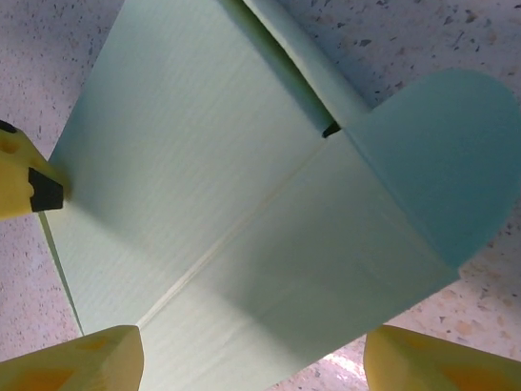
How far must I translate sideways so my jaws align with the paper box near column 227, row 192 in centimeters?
From here, 0.7 centimetres to the left.
